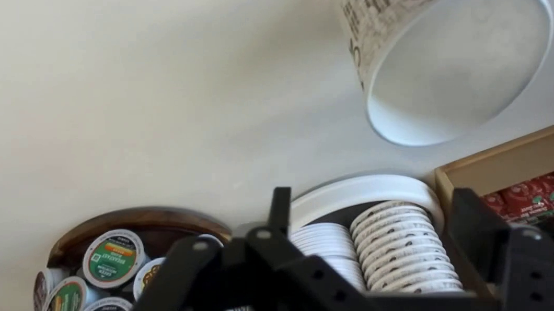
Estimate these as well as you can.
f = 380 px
(1) Could you check if the white round tray at pixel 373,189 is closer to the camera than 530 millimeters?
Solution: Yes.
(2) Find the depth of the point at 257,109. No need to be exact.
Solution: 300 millimeters.
(3) What distance is the point at 304,10 from the camera at? No need to be exact.
Solution: 246 millimeters.
(4) camera to the point at 126,10 distance pls
No need to be exact.
Solution: 228 millimeters.
(5) What is the distance between the camera and the point at 283,32? No need to be exact.
Solution: 256 millimeters.
